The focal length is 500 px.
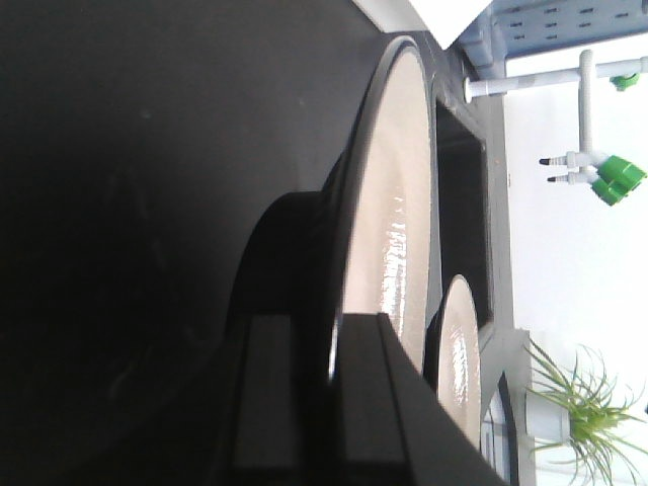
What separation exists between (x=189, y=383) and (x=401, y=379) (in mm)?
36

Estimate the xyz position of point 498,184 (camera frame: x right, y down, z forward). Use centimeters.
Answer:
(48.9, -9.6, 131.3)

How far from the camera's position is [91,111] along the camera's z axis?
0.179m

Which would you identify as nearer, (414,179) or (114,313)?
(114,313)

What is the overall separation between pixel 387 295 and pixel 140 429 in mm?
195

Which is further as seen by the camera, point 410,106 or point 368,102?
point 410,106

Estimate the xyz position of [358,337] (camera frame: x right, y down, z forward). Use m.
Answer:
(0.009, 0.023, 0.099)

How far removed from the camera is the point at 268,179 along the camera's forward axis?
10.98 inches

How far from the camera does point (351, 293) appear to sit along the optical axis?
219 millimetres

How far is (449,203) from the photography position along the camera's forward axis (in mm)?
1064

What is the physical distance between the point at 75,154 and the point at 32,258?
39mm

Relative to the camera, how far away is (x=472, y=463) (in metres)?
0.068

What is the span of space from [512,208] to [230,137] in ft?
4.760

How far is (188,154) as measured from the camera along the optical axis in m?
0.223

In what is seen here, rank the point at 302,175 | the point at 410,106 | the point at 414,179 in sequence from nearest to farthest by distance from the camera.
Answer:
the point at 410,106
the point at 414,179
the point at 302,175

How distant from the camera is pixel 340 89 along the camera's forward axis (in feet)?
1.248

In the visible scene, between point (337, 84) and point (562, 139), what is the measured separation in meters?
1.333

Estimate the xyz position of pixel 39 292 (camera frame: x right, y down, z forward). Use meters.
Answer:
(-0.083, 0.022, 0.154)

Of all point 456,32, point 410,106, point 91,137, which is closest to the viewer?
point 91,137

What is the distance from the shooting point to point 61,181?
0.166m

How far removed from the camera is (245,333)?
0.327ft

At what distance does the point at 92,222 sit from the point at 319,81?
0.215 metres

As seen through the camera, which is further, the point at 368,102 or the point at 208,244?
the point at 208,244
